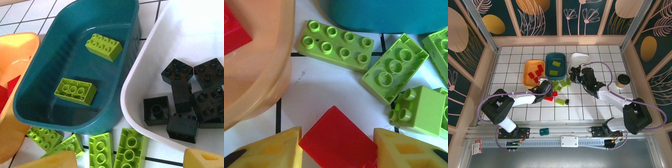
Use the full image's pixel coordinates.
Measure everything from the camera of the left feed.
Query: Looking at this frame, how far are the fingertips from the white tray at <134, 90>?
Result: 5.4 inches
